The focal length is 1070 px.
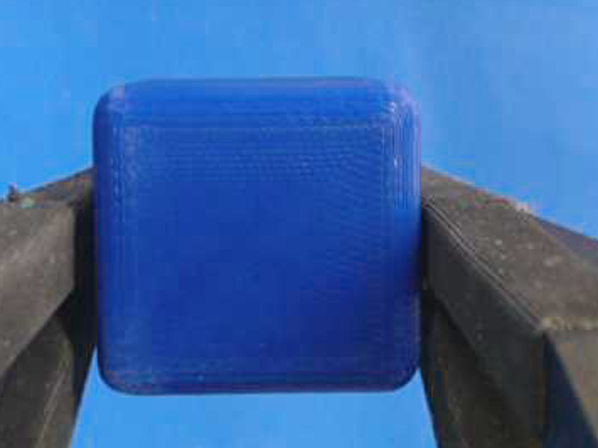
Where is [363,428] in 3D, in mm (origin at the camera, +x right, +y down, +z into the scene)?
(20, 65, 351)

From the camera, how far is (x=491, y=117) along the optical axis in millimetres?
351

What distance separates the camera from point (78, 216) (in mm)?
140

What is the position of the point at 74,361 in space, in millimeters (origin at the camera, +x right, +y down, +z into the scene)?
(-30, 19, 146)

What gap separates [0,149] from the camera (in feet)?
1.10

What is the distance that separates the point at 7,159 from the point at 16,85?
2.4 centimetres

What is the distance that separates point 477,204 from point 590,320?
4.1 cm

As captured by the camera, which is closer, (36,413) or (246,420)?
(36,413)

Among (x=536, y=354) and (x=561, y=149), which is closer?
(x=536, y=354)

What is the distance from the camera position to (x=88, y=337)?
0.498 ft

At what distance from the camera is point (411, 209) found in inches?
5.50

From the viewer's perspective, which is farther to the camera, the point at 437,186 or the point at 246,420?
the point at 246,420

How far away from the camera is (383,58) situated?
34.6 centimetres

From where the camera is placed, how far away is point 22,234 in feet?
0.41

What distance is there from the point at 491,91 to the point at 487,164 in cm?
2.4

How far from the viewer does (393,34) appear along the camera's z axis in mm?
346

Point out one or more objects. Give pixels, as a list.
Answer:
- blue block [256,236]

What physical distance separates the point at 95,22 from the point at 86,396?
119 mm
